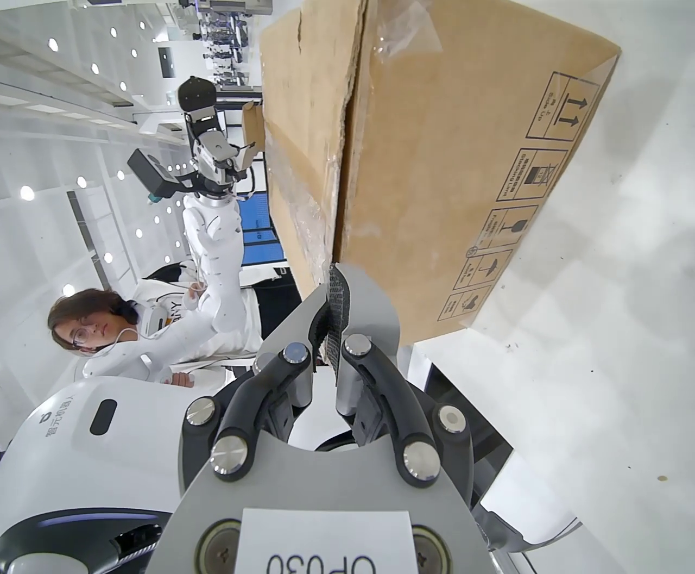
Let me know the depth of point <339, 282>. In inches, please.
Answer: 4.1 in, roughly.
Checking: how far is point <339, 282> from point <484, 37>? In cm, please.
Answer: That's roughly 12.2 cm.
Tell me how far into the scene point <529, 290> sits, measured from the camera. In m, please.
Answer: Estimated at 0.203 m.
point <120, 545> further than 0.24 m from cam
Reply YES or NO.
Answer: YES.
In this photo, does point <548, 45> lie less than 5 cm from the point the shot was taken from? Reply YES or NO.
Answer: NO.
